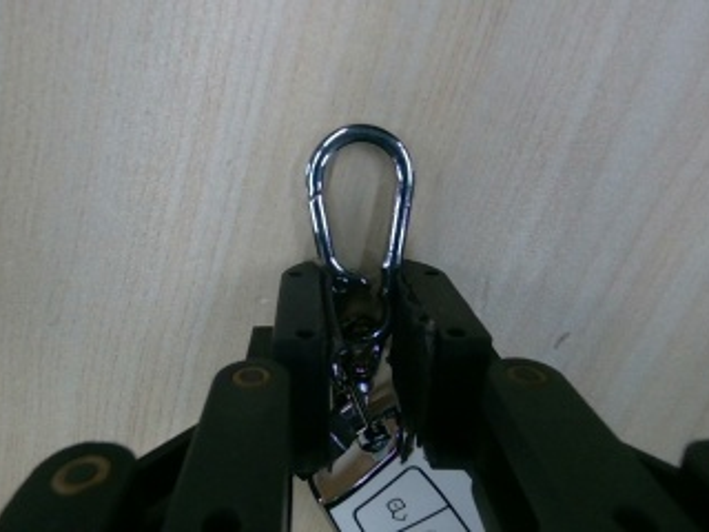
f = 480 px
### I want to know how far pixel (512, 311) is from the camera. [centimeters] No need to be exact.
Roughly 11 centimeters.

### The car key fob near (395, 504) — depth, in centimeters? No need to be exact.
Roughly 9 centimeters.

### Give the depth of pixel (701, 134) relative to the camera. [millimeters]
Roughly 104 millimeters.

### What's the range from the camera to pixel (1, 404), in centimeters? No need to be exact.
Roughly 11 centimeters.

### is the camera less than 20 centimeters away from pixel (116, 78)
Yes.

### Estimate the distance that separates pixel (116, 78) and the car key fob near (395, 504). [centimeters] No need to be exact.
Roughly 10 centimeters.

